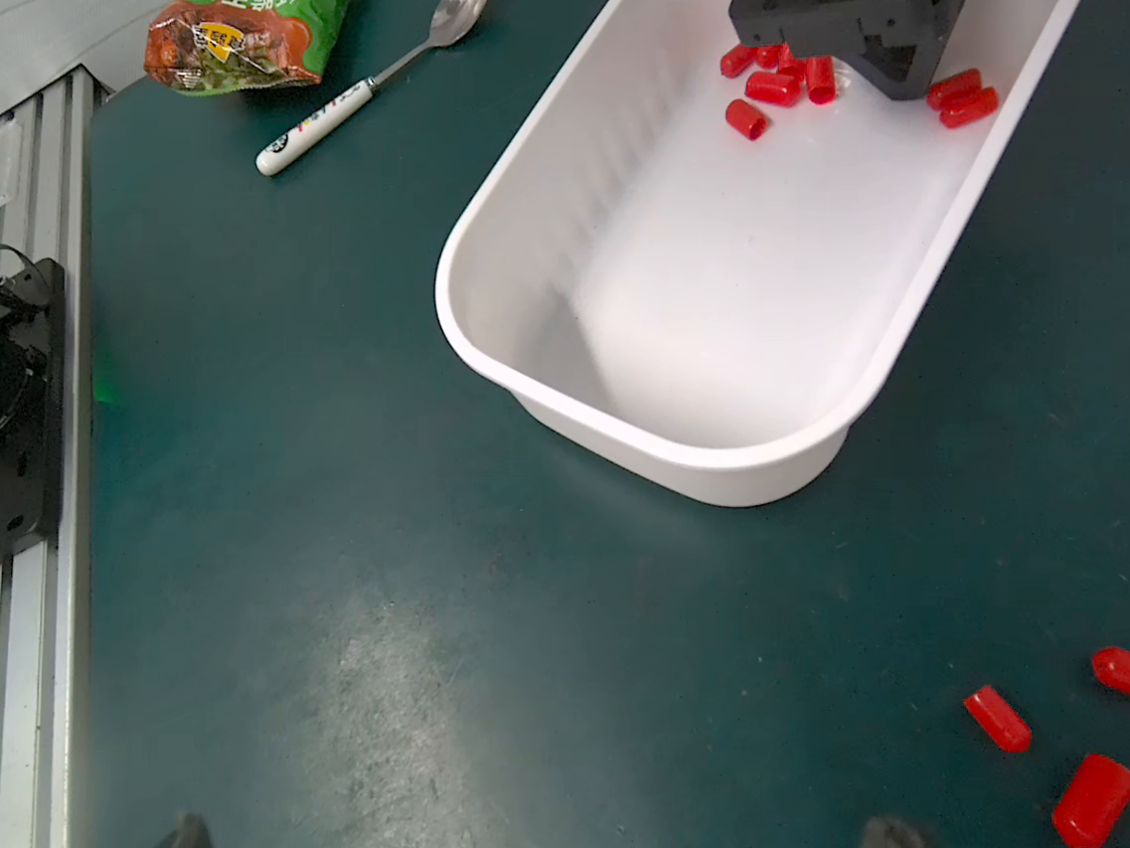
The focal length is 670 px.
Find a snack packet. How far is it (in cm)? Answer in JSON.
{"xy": [246, 33], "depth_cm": 43.3}
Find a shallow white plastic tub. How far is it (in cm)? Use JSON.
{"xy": [684, 281], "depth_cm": 31.0}
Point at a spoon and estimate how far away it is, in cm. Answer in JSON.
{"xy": [459, 8], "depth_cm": 42.9}
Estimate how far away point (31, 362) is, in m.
0.401
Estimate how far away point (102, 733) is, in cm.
30.9
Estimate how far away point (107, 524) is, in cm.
36.0
